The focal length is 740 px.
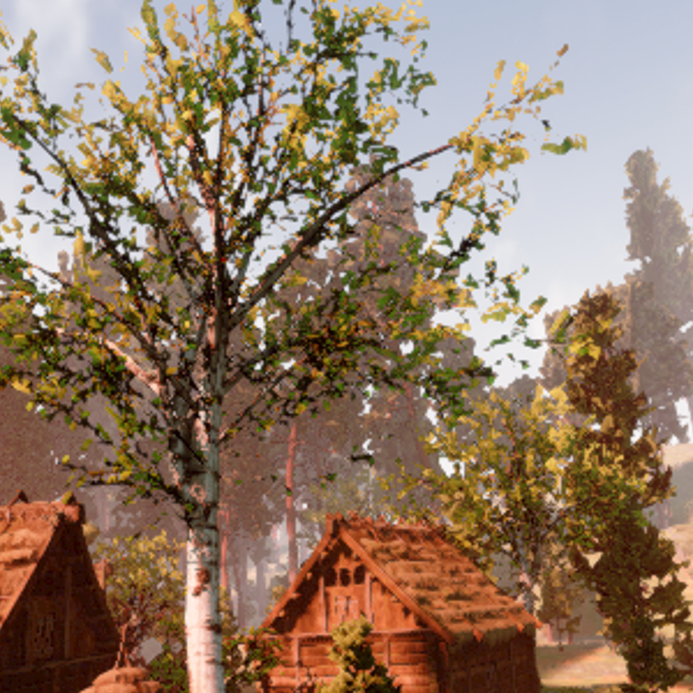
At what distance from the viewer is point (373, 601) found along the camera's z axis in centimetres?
2618

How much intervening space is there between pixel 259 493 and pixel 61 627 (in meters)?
55.3

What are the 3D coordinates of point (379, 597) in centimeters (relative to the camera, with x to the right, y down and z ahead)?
(128, 926, 2607)

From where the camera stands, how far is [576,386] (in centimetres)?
4606

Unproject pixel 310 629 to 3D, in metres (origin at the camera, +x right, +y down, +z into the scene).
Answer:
(-1.31, 10.97, 27.43)

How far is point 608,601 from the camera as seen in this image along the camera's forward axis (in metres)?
34.8

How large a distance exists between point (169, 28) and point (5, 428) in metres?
62.5

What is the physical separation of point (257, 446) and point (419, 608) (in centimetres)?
5399

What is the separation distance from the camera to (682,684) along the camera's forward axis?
32040mm

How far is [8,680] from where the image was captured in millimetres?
16629

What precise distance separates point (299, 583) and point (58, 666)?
10563mm

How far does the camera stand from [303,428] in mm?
74630

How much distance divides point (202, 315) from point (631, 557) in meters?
26.0

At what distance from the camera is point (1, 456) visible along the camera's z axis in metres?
71.3

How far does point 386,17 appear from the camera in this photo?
14.6 meters

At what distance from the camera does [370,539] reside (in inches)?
1094

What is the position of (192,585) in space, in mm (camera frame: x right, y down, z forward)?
(-2711, 4352, 13061)
